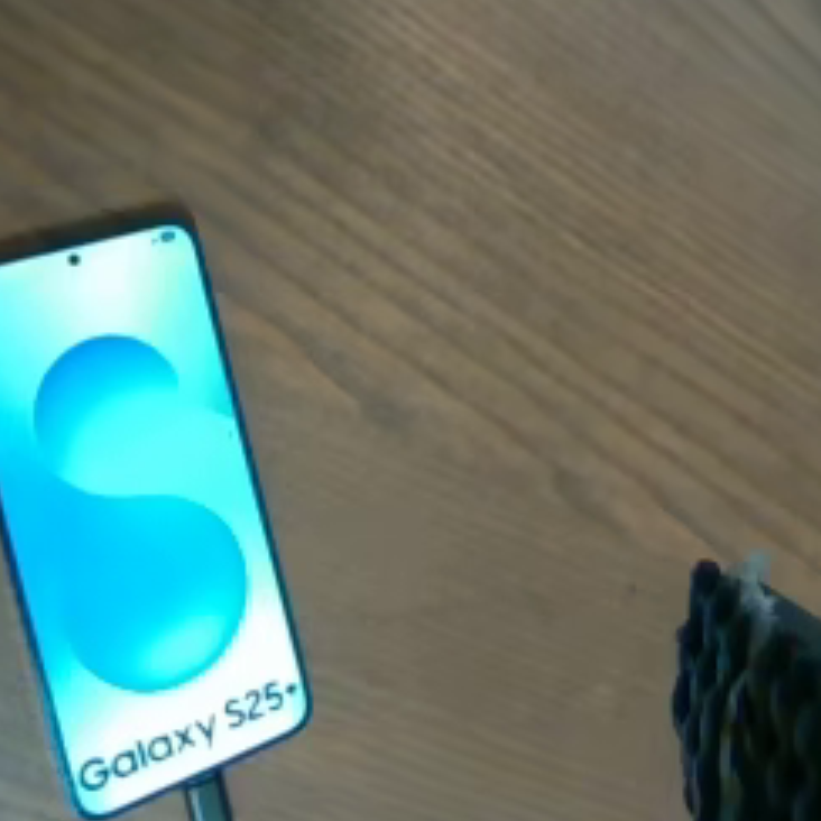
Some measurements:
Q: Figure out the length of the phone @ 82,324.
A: 6.2 in
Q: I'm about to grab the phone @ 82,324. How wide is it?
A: 2.9 in
